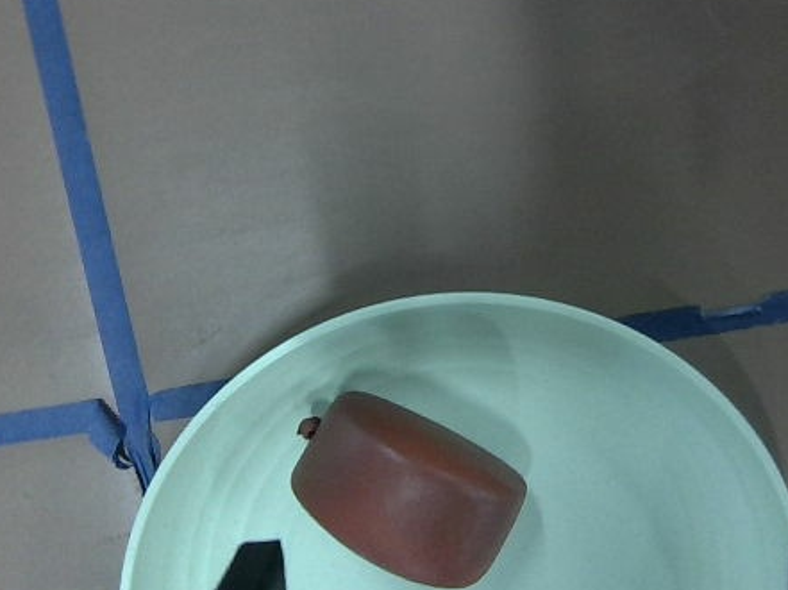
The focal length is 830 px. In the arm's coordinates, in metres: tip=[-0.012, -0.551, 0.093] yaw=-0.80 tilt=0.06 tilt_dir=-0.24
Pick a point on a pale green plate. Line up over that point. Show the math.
Pale green plate: pixel (638, 573)
Spot straight below the gripper: (495, 427)
Error right in the image ≈ 0.044 m
Error up in the image ≈ -0.048 m
Image right, in the arm's axes = (cos(yaw), sin(yaw)) = (cos(-0.80), sin(-0.80)) = (0.697, -0.717)
Image up, in the arm's axes = (-sin(yaw), cos(yaw)) = (0.717, 0.697)
Move = error right * image right + error up * image up = 0.044 * (0.697, -0.717) + (-0.048) * (0.717, 0.697) = (-0.004, -0.065) m
Goal = tip + move = (-0.012, -0.551) + (-0.004, -0.065) = (-0.016, -0.616) m
Length of the move = sqrt((-0.004)^2 + (-0.065)^2) = 0.065 m
Lined up before moving (within 0.02 m)? 0.065 >= 0.02, so no
